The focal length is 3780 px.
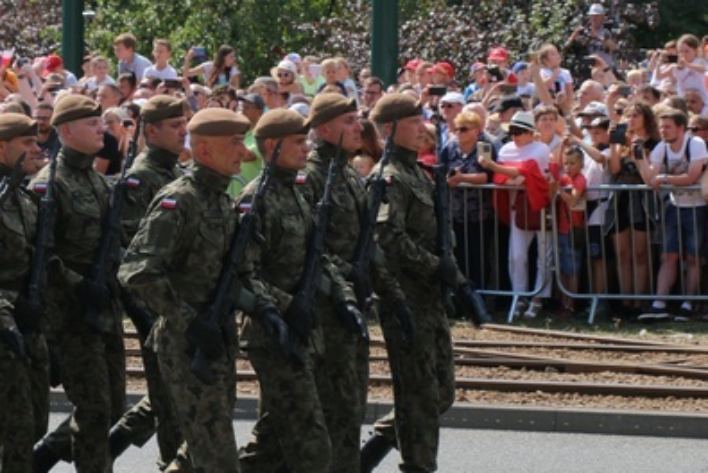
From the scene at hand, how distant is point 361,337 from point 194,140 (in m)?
1.51

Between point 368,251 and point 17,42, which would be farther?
point 17,42

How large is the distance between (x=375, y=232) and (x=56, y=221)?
144 cm

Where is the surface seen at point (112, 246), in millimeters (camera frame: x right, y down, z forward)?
(-1090, 44, 17009)

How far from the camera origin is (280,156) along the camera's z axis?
15.4 meters

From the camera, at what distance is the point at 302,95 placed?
99.7 ft

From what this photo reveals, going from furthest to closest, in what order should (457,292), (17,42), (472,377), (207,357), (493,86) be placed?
1. (17,42)
2. (493,86)
3. (472,377)
4. (457,292)
5. (207,357)

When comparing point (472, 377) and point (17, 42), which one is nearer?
point (472, 377)

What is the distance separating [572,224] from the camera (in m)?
28.4

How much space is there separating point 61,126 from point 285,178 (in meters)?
1.94

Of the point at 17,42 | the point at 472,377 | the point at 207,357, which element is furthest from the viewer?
the point at 17,42

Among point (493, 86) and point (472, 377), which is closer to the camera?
point (472, 377)

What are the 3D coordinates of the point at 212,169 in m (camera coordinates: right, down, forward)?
(-0.56, -0.27, 15.02)

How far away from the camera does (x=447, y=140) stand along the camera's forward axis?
29.4 meters

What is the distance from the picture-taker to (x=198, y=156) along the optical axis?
1504 cm

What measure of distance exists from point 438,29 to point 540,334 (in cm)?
1719

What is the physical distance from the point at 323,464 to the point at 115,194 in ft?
7.80

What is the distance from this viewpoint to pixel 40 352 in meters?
16.4

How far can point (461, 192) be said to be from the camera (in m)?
29.0

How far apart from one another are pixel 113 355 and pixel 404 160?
1659mm

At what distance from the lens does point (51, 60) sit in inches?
1405

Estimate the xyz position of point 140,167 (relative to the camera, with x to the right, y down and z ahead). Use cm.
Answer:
(-97, -31, 1716)

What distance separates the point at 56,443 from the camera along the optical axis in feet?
56.6
